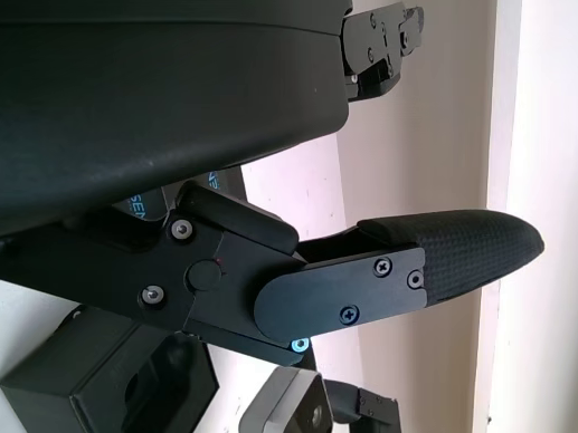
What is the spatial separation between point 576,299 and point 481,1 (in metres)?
0.393

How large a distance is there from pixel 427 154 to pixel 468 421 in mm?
441

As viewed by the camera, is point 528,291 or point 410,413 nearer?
point 528,291

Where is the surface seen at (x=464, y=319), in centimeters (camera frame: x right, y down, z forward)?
(24.8, 14.6, 60.7)

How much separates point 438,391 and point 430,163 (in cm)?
39.0

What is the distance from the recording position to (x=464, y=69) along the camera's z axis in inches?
17.92

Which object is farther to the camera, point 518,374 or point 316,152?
point 518,374

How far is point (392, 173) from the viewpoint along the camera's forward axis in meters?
0.532

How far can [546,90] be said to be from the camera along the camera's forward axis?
1.464 ft

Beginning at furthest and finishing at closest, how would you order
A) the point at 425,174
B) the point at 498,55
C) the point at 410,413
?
the point at 410,413
the point at 425,174
the point at 498,55

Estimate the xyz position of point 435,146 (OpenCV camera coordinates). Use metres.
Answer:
(0.171, -0.081, 0.503)

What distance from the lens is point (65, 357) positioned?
0.160 meters

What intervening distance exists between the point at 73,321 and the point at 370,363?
59.8cm

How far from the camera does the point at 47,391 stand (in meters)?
0.146

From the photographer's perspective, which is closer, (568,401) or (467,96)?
(467,96)

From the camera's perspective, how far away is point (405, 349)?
668 mm

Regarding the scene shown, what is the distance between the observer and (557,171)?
1.580 ft

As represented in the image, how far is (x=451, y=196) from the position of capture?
1.725 ft

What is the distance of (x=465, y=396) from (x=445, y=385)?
0.117 ft

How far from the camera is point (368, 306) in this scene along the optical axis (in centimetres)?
8.5

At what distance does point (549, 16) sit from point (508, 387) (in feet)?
1.699

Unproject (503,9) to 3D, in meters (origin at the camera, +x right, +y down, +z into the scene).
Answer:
(0.196, -0.190, 0.390)

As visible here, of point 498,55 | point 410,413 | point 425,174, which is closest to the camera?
point 498,55
